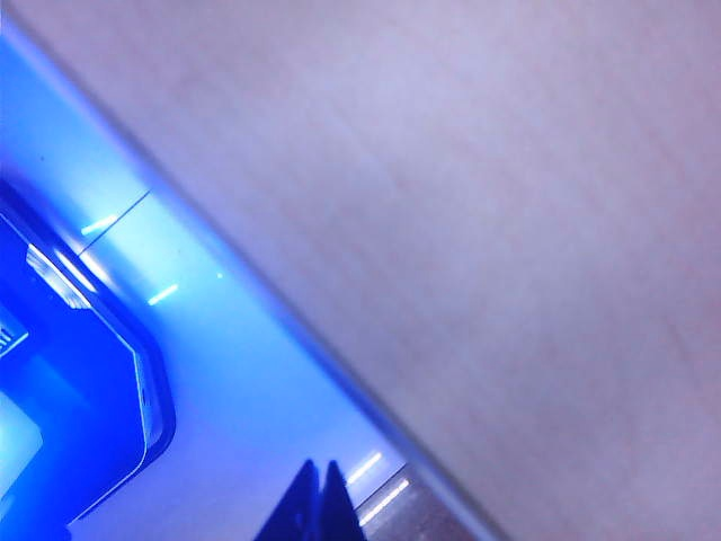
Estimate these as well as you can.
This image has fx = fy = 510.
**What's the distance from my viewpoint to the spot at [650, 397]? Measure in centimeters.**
~6.6 centimeters.

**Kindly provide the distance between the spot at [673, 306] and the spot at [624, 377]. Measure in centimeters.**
~1.1 centimeters.

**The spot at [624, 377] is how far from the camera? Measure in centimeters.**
~6.5 centimeters.

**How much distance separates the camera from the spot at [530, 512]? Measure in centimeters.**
~6.7 centimeters.

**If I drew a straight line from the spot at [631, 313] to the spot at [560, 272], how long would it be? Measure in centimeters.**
~1.1 centimeters.

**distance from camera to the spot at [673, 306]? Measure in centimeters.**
~6.4 centimeters.

